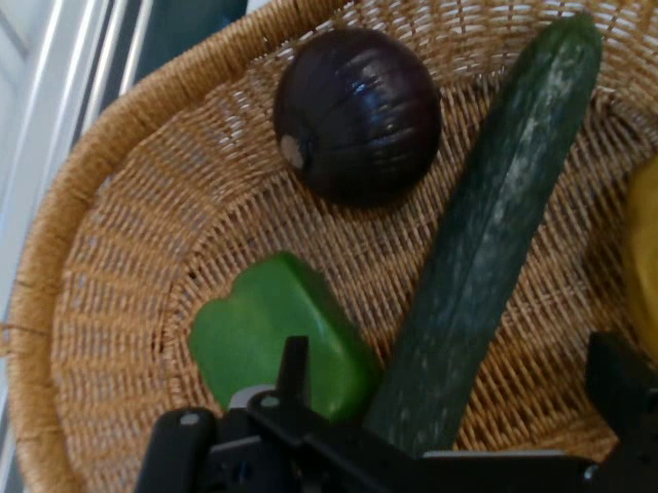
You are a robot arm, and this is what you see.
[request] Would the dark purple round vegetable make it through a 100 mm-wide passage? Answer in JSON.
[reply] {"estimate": true}
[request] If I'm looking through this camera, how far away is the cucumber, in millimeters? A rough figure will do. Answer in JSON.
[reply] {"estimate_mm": 251}
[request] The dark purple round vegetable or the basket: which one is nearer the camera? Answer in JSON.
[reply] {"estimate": "dark purple round vegetable"}
